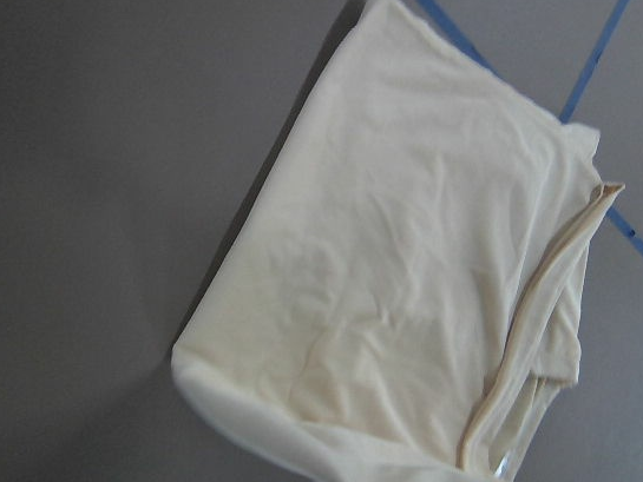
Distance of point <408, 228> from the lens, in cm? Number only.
35.3
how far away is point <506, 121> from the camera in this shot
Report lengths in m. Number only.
0.375
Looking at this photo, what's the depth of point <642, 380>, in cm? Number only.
51.6
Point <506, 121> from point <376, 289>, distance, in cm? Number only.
14.5
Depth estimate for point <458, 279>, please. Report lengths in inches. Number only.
14.8
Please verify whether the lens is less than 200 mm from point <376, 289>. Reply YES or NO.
NO
